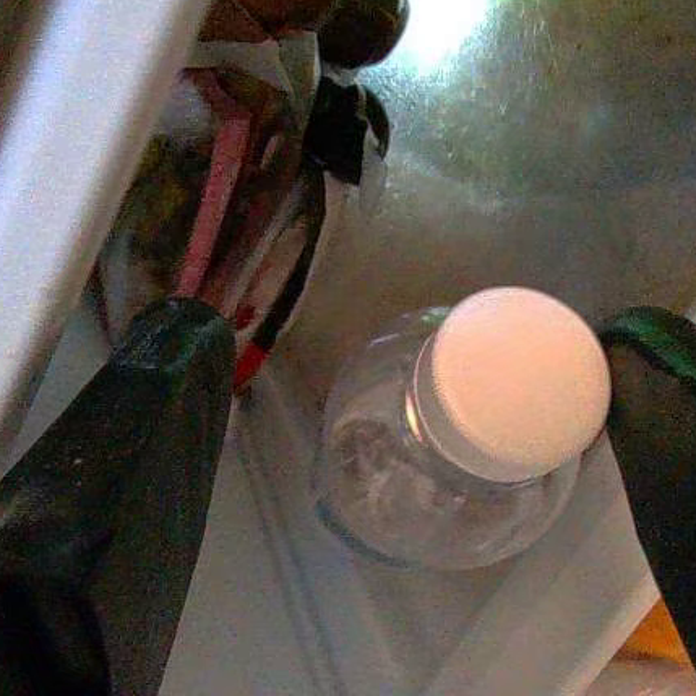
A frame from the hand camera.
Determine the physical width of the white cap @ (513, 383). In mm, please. 28 mm
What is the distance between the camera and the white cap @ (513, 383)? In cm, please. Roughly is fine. About 9 cm from the camera.
